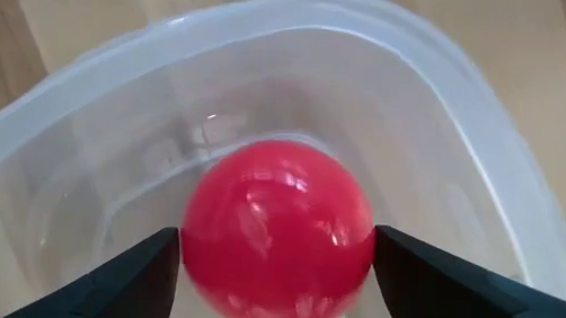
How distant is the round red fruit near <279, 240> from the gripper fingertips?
about 0.8 in
